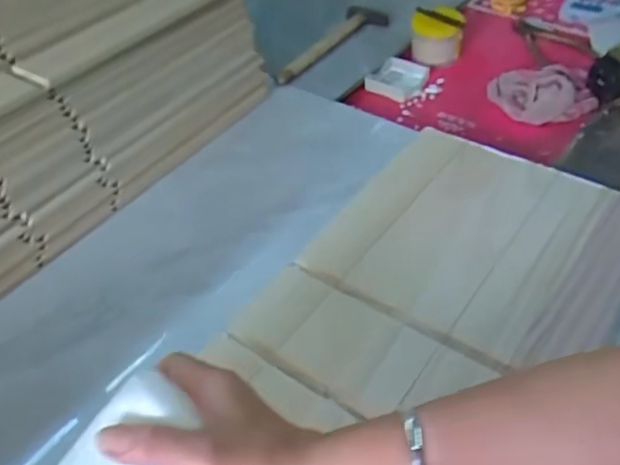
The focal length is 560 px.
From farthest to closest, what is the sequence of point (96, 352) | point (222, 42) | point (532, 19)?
point (532, 19) → point (222, 42) → point (96, 352)

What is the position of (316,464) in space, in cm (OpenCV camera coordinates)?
(0.4, 13.8, 33.1)

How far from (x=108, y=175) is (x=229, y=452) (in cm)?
40.8

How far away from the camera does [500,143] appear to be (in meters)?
0.714

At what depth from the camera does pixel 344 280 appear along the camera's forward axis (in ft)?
1.786

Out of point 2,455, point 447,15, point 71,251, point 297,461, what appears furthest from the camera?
point 447,15

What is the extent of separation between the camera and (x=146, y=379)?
0.355m

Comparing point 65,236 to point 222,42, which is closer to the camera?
point 65,236

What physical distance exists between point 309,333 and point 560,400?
234 millimetres

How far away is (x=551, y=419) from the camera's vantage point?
12.74 inches

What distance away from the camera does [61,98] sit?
55.9cm

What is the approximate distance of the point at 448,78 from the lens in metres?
0.839

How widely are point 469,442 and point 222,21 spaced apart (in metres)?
0.555

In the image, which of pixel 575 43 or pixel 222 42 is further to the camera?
pixel 575 43

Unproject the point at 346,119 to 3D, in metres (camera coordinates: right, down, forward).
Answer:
(0.050, -0.153, 0.753)

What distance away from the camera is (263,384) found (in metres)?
0.478

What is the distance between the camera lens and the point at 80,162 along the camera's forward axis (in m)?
0.601

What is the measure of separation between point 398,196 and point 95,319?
1.109 ft

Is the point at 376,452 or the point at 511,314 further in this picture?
the point at 511,314

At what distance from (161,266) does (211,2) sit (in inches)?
12.29

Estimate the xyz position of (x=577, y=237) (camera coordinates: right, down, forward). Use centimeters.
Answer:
(27.3, 0.6, 55.9)

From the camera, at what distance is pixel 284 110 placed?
77.1 cm

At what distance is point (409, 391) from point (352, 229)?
0.197 meters
